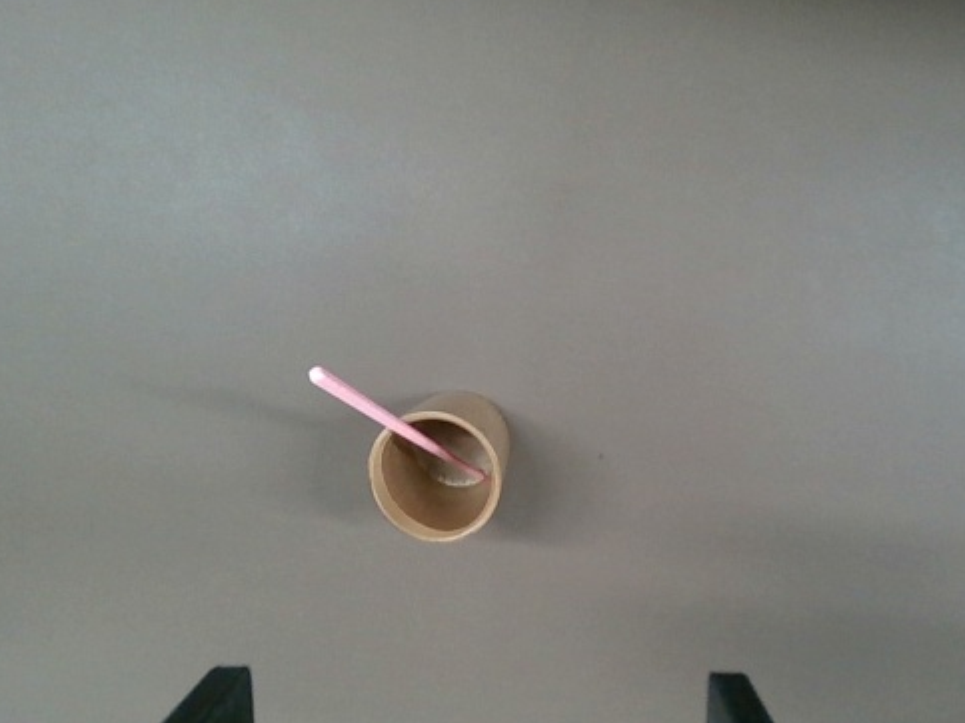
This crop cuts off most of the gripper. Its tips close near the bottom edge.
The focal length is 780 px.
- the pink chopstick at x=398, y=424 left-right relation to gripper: left
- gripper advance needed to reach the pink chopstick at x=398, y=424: 29.8 centimetres
